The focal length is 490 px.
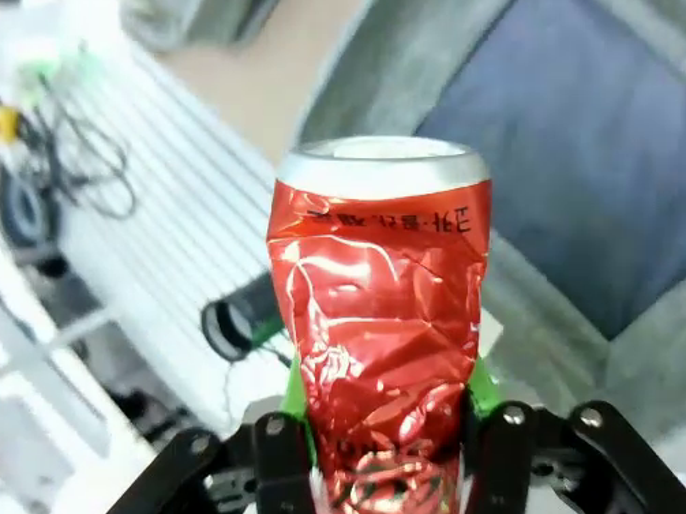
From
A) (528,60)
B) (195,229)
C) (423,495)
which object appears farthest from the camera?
(195,229)

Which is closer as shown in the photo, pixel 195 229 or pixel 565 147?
pixel 565 147

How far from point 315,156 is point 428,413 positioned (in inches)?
2.61

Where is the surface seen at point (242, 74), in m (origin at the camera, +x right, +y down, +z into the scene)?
(-0.087, -0.154, 0.397)

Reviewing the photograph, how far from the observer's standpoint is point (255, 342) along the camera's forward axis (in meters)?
0.568

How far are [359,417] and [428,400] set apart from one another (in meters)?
0.017

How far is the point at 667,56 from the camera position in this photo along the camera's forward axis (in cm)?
23.5

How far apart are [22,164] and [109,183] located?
283 mm

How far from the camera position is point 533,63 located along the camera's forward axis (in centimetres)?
28.4

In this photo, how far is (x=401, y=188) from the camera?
0.339 feet

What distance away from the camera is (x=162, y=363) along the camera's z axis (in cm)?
80.6

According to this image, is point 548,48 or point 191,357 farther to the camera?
point 191,357

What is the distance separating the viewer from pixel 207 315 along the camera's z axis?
568mm

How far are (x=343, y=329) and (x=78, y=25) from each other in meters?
0.822

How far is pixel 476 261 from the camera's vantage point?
11.1 cm

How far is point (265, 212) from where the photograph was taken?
0.611 m

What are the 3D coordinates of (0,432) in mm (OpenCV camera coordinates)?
(-751, 383, 858)
